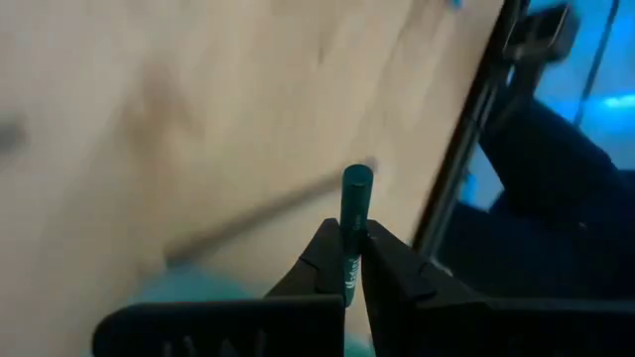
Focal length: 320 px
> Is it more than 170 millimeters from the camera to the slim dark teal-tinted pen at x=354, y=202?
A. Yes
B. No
B. No
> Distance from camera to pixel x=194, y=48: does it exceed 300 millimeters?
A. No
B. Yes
A. No
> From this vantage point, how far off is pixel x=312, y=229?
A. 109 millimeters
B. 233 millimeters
B. 233 millimeters
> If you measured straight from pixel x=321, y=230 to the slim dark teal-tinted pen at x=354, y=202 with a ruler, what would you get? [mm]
13 millimeters.
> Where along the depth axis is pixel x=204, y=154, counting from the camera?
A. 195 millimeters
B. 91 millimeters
A. 195 millimeters
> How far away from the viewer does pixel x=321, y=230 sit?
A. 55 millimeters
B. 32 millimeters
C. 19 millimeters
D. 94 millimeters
D. 94 millimeters
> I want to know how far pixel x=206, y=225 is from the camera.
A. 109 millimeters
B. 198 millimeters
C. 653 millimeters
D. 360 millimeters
B. 198 millimeters
